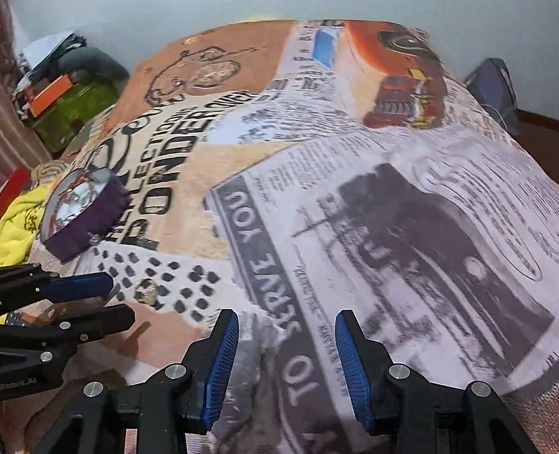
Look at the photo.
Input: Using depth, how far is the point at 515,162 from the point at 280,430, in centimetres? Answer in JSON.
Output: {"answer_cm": 26.8}
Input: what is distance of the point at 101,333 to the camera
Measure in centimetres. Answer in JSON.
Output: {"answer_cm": 13.4}
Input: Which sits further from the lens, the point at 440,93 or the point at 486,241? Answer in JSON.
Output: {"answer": "point at 440,93"}
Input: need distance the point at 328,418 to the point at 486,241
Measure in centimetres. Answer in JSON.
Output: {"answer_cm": 12.1}
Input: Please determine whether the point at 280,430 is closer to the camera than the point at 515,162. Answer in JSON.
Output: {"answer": true}
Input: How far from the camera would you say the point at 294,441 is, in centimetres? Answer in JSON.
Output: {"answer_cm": 9.5}
